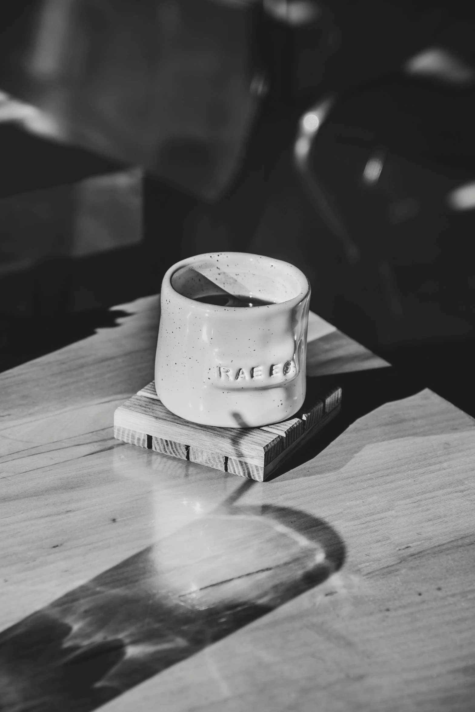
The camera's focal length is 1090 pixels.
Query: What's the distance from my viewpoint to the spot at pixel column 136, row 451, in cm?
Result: about 60.9 centimeters
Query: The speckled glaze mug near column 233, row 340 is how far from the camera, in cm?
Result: about 57.4 centimeters
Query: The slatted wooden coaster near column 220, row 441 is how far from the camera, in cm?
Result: about 58.6 centimeters
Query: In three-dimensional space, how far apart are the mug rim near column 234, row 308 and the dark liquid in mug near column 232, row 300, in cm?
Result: about 7.9 centimeters
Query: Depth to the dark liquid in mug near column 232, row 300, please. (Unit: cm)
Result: about 64.9 centimeters
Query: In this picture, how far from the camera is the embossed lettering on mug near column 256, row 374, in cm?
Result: about 58.2 centimeters
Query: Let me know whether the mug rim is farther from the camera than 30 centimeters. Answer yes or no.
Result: yes
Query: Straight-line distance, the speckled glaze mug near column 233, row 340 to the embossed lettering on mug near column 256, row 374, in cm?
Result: about 2.3 centimeters
